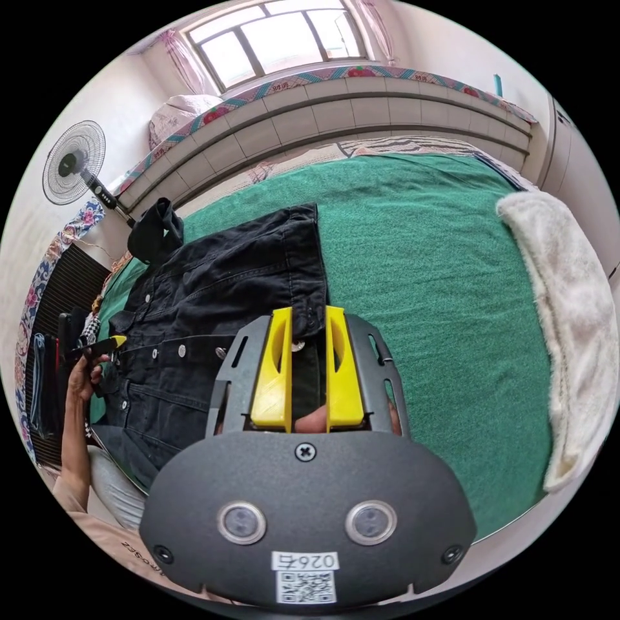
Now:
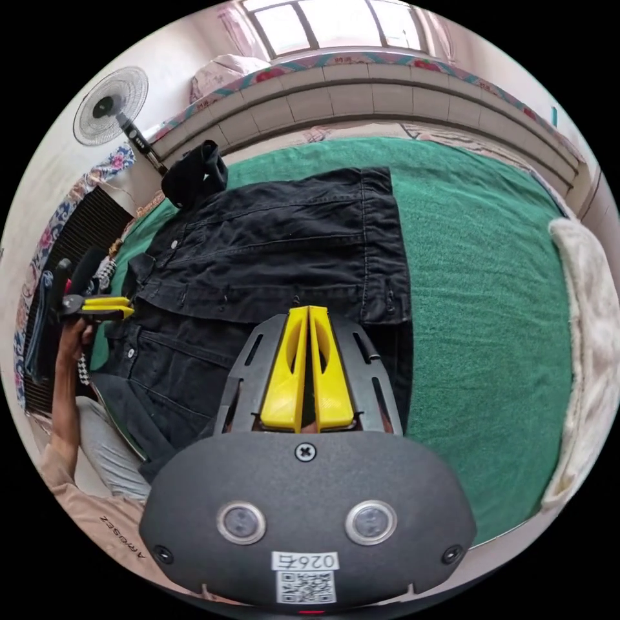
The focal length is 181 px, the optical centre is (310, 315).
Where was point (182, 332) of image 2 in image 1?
[162, 383]
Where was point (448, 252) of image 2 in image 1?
[373, 274]
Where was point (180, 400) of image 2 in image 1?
[169, 440]
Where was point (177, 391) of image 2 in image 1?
[166, 433]
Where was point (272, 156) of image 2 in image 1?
[220, 205]
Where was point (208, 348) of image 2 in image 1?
[184, 394]
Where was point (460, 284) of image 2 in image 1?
[386, 304]
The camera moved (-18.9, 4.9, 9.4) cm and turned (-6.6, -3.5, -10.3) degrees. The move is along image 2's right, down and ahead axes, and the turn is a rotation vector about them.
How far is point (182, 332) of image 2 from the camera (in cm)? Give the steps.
Same point in image 1: (162, 383)
Lens distortion: too large to triangulate
Depth by eye ≈ 70.9 cm
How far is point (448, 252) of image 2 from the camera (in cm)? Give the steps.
Same point in image 1: (373, 274)
Lens distortion: too large to triangulate
Depth by eye ≈ 51.5 cm
